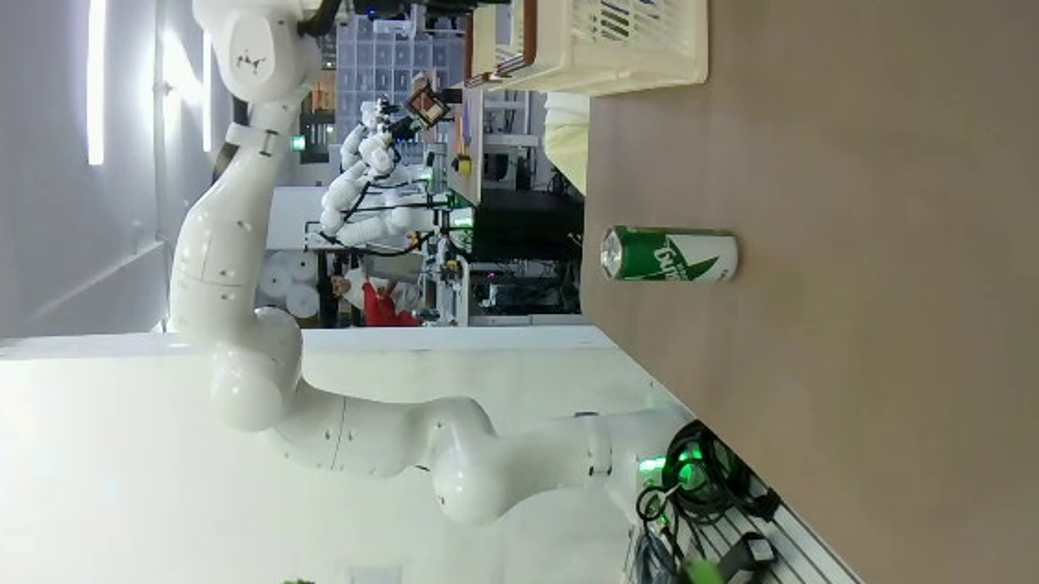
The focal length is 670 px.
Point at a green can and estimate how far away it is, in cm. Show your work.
Pixel: (670, 257)
Edges: (669, 282), (671, 230)
Span in the image = √((671 - 669)² + (282 - 230)²) = 52 px
True span ≈ 4.8 cm
Distance = focal length · true span / span in the image = 670 · 4.8 / 52 = 61.8 cm
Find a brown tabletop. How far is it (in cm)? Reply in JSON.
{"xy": [853, 283], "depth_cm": 43.2}
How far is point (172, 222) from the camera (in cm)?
375.2
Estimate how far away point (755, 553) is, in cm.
71.8
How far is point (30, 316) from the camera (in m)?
2.14
